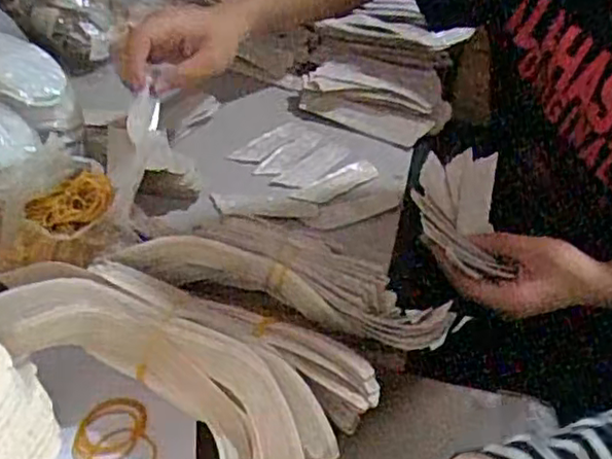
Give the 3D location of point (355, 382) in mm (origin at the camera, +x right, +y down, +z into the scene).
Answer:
(31, 96, 431)

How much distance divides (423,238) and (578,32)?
27.2cm

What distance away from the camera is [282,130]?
28.34 inches

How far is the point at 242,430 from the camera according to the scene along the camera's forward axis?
16.18 inches

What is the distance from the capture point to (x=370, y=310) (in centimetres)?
49.2

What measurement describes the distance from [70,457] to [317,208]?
30.6 cm

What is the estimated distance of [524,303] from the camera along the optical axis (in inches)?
23.30

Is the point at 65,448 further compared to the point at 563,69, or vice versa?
the point at 563,69

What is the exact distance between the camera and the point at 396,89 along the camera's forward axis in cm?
75.4

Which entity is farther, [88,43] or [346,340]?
[88,43]

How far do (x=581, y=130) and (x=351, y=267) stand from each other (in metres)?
0.341

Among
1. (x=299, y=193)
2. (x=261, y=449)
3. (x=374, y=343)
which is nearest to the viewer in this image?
(x=261, y=449)

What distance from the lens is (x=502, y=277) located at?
1.932 feet

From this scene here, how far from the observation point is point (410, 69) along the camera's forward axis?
80.8cm

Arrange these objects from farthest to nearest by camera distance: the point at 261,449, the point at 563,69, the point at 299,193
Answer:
1. the point at 563,69
2. the point at 299,193
3. the point at 261,449

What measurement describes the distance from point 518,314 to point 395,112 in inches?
10.10

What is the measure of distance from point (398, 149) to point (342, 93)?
9.5cm

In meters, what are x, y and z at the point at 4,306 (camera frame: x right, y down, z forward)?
(-0.193, 0.049, 0.435)

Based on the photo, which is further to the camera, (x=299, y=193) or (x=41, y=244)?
(x=299, y=193)

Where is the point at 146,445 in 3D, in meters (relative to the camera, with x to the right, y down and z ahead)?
(-0.103, 0.139, 0.436)

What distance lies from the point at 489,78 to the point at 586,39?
0.109 metres

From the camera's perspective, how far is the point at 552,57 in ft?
2.357

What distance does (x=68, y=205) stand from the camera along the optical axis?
1.755 feet
